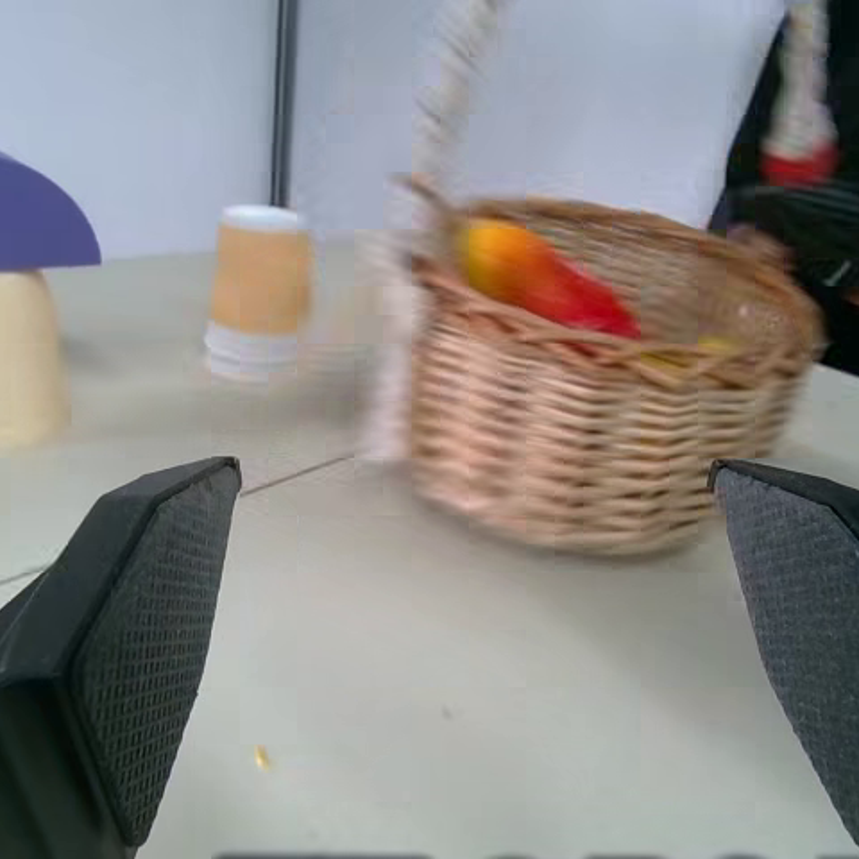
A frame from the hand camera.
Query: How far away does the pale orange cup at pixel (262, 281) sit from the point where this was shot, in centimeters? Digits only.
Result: 42.1
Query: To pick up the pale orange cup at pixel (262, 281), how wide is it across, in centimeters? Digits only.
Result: 6.0
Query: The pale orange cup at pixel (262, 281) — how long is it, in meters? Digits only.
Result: 0.104
